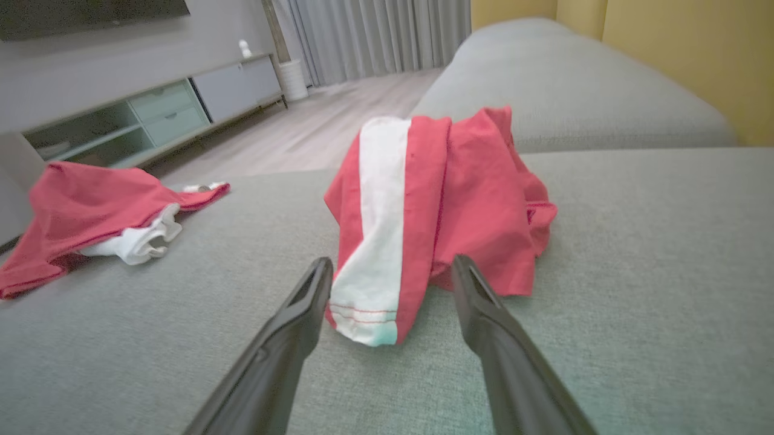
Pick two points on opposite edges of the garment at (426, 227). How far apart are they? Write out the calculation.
True span ≈ 13.3 cm
Edge pixels: (340, 234), (554, 217)
Span in pixels = √((554 - 340)² + (234 - 217)²) = 215 px
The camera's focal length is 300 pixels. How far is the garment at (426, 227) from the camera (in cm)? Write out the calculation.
Depth = focal length × true span / span in pixels = 300 × 13.3 / 215 = 18.6 cm
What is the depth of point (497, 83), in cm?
63.2
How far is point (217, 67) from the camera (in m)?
2.126
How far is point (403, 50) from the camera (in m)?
3.252
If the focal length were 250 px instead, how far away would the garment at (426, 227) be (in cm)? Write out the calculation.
Depth = focal length × true span / span in pixels = 250 × 13.3 / 215 = 15.5 cm
